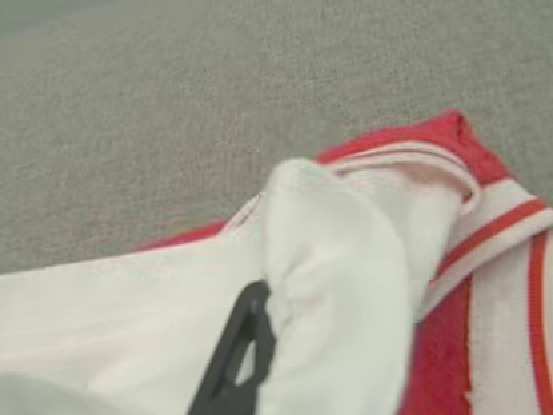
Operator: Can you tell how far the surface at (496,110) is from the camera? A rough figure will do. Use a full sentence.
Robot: The distance between the lens and the surface at (496,110) is 8 inches.
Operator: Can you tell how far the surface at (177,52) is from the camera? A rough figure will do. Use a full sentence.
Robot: The distance between the lens and the surface at (177,52) is 11 inches.
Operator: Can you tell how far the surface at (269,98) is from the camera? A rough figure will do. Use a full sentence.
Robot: The distance between the lens and the surface at (269,98) is 9 inches.
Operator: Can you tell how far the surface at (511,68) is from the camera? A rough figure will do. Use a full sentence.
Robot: The distance between the lens and the surface at (511,68) is 8 inches.
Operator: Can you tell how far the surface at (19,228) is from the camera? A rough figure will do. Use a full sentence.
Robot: The distance between the lens and the surface at (19,228) is 9 inches.
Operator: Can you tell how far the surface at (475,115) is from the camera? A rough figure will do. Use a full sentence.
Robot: The distance between the lens and the surface at (475,115) is 8 inches.
